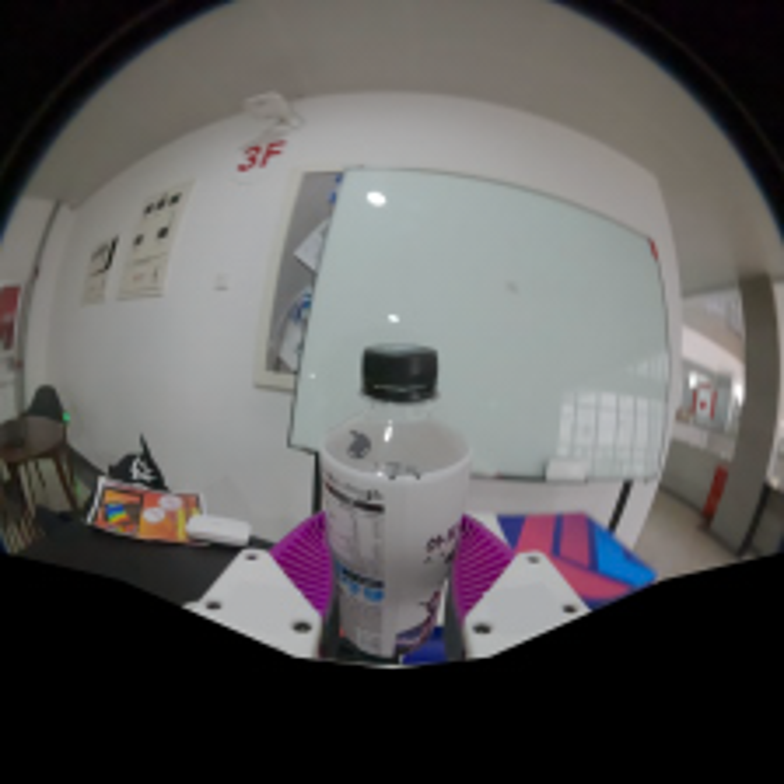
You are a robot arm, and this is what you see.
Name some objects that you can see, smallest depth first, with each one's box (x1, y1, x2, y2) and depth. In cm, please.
- white plastic object: [186, 514, 252, 546], 45.0 cm
- white whiteboard eraser: [546, 458, 588, 483], 71.2 cm
- glass whiteboard: [290, 168, 668, 480], 75.5 cm
- bulletin board: [256, 168, 343, 392], 117.3 cm

